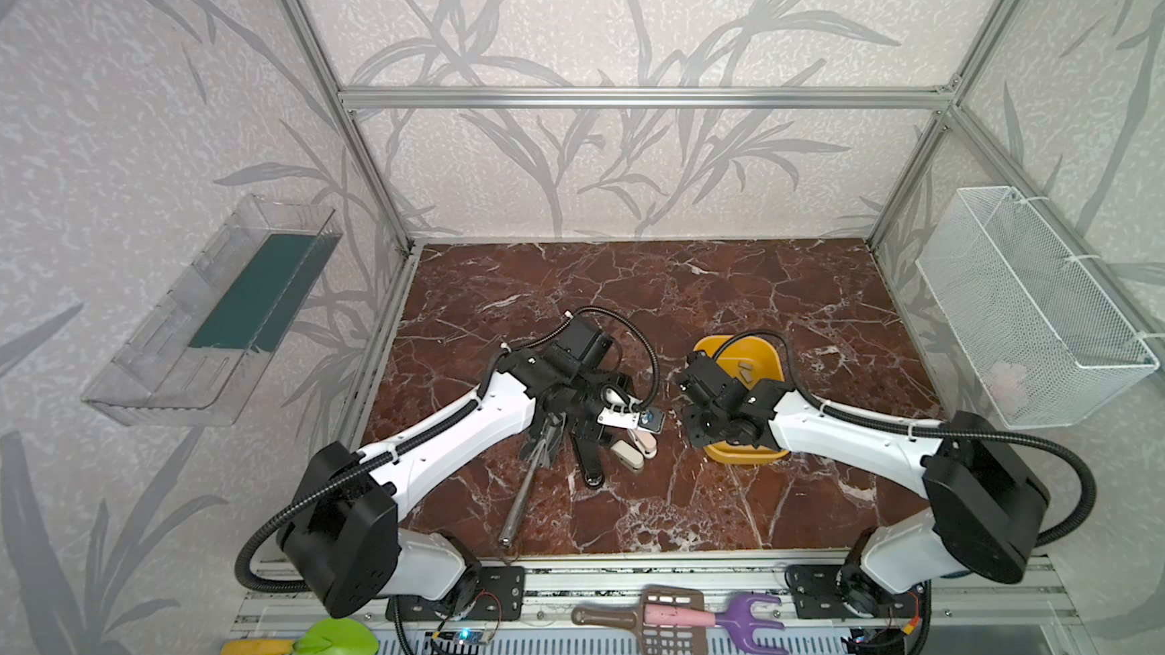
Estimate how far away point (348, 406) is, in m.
1.006
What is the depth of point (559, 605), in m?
0.747
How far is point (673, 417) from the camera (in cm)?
94.3
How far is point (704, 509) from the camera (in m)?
0.840
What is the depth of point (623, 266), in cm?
119.1
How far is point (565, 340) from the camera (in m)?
0.658
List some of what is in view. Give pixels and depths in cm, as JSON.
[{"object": "green yellow scoop", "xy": [330, 647], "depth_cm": 69.3}, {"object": "pink handle tool", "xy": [652, 613], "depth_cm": 70.7}, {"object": "purple plastic fork tool", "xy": [742, 622], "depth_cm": 71.4}, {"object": "small circuit board", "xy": [437, 643], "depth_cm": 74.0}]
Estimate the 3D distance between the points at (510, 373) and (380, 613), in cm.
47.4
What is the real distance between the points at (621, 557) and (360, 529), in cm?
51.3
